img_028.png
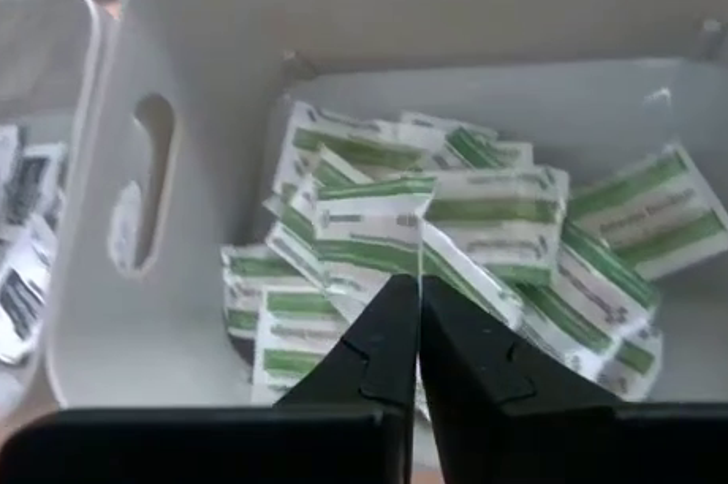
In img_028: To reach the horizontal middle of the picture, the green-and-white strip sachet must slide left.
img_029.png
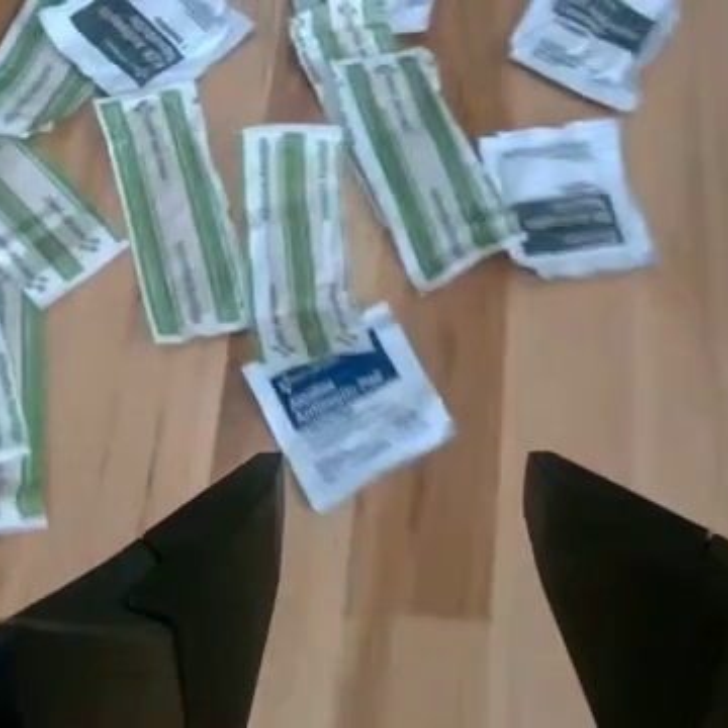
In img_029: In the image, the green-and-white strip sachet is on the left.
